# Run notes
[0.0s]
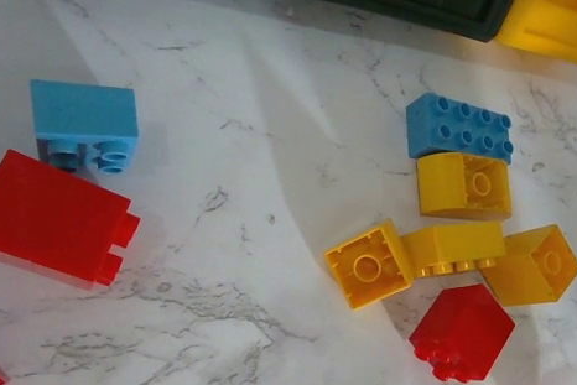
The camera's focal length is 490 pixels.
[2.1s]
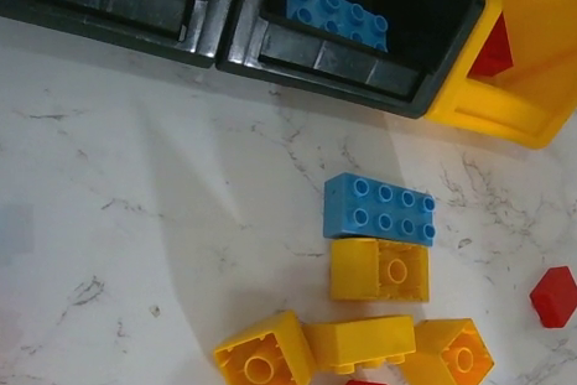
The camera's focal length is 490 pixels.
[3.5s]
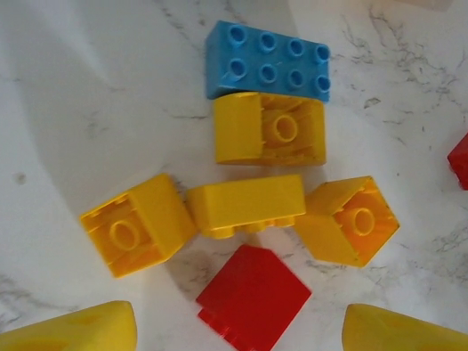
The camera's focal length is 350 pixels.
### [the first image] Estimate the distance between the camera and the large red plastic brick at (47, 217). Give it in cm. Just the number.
15.4

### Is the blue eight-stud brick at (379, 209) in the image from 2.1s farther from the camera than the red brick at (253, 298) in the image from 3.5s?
yep

